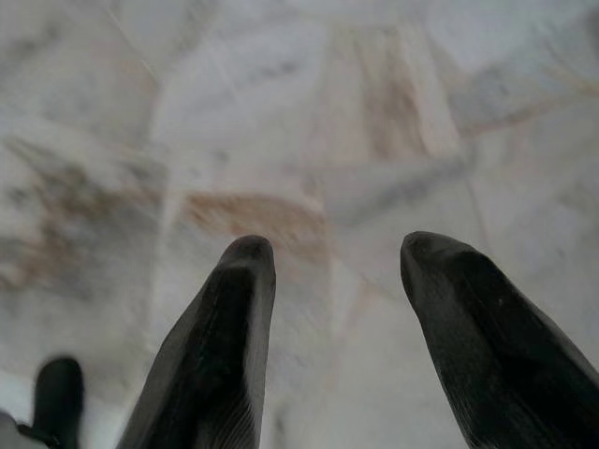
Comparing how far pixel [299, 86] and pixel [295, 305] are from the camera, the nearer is pixel [295, 305].
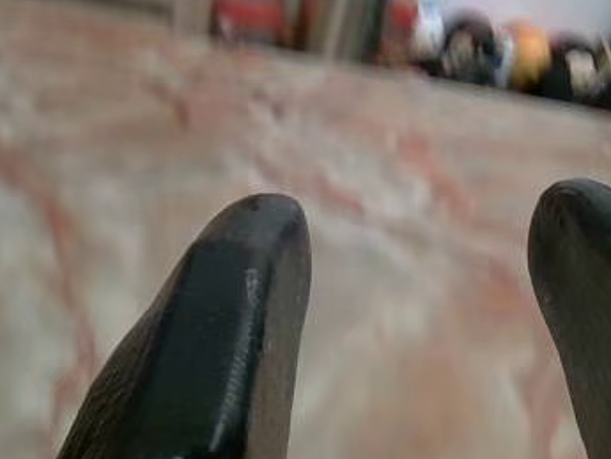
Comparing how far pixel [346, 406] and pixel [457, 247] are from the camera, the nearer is pixel [346, 406].
